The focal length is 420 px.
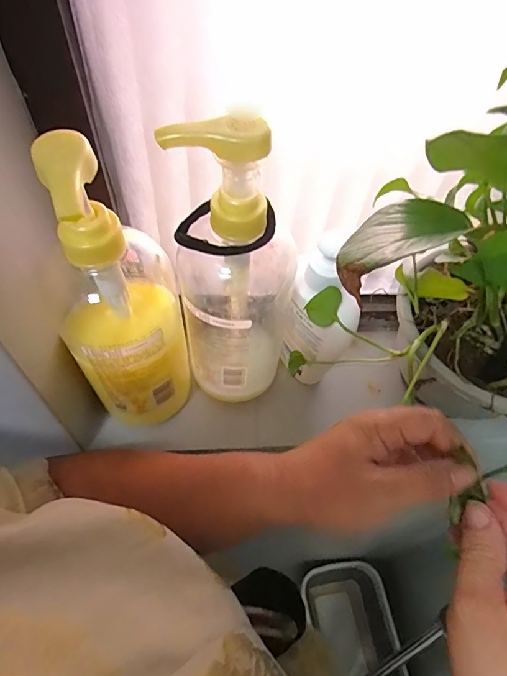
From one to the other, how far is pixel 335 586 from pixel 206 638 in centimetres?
109.3

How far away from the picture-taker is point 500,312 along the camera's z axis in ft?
1.073

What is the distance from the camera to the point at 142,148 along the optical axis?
1.011 ft

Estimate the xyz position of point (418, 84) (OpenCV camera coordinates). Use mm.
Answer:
(176, -271, 447)

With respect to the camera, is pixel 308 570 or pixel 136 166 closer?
pixel 136 166

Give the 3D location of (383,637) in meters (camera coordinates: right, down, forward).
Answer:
(0.323, 0.746, 1.045)

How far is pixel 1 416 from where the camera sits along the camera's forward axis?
1.127 ft

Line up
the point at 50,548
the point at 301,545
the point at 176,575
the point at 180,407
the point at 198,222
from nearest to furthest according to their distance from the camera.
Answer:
the point at 50,548
the point at 176,575
the point at 198,222
the point at 180,407
the point at 301,545

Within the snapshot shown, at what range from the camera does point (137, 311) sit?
0.320 m

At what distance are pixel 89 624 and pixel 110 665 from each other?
20mm

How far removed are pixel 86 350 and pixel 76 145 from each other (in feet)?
0.426

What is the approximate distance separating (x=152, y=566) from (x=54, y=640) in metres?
0.055

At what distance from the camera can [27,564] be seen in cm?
19.4

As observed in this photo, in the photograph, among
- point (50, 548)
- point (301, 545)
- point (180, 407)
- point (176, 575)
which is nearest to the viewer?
point (50, 548)

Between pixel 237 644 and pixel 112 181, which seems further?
pixel 112 181

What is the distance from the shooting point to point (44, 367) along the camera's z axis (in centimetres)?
32.4

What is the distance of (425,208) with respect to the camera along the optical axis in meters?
0.225

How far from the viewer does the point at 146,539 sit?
23.6cm

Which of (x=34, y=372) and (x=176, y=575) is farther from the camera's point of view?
(x=34, y=372)

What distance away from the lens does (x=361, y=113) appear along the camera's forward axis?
417 millimetres

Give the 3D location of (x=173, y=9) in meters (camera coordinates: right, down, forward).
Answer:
(-0.049, -0.199, 0.254)

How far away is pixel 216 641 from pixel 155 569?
47mm

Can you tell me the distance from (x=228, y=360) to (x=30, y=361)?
5.87 inches
